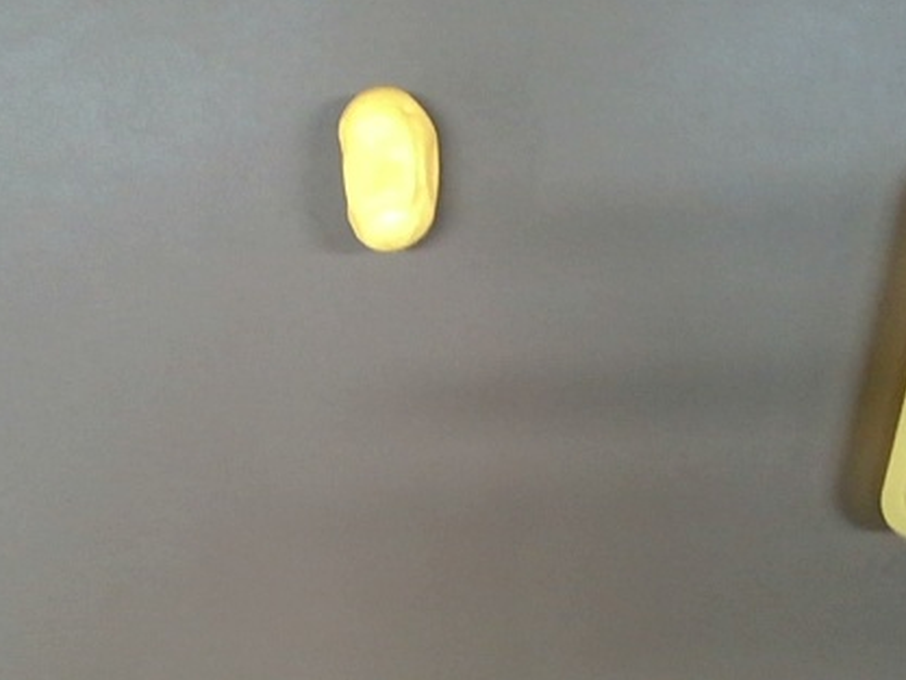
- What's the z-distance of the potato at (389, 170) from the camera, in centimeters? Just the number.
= 46.3
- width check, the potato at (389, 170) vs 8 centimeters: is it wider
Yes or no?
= no
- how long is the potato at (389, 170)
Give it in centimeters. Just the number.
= 8.8
